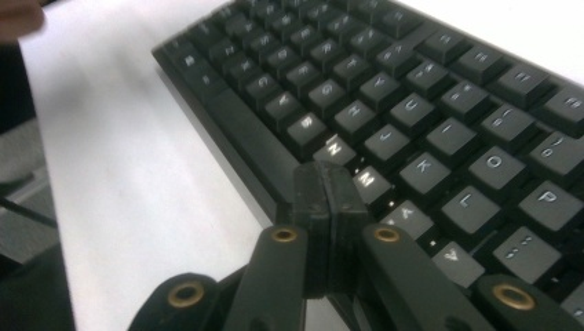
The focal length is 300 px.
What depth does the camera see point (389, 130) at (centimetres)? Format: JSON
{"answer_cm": 12.1}
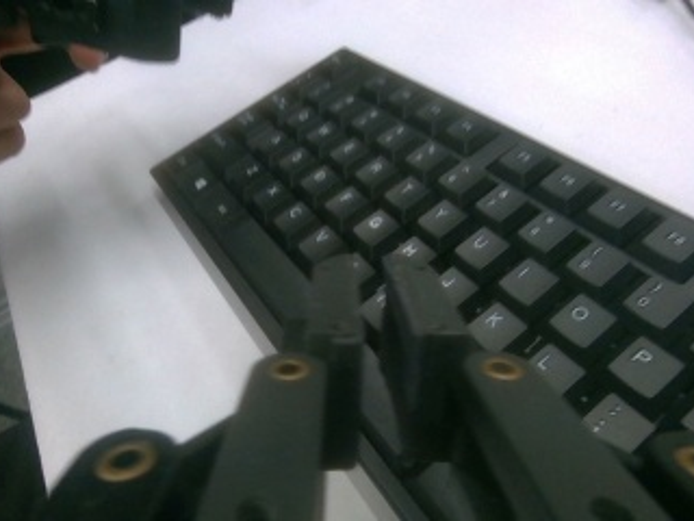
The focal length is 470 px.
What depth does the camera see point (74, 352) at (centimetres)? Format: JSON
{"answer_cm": 19.1}
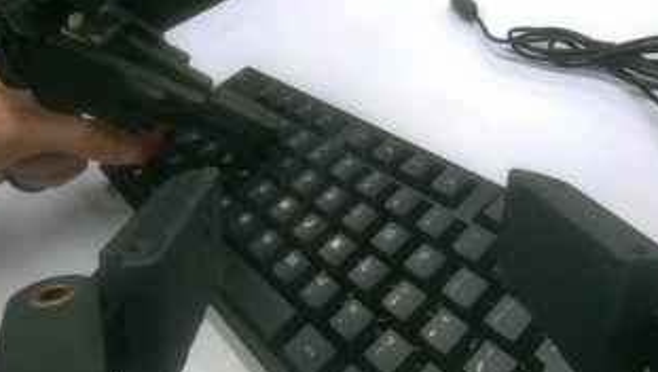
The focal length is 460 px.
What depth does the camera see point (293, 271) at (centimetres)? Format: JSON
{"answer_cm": 20.0}
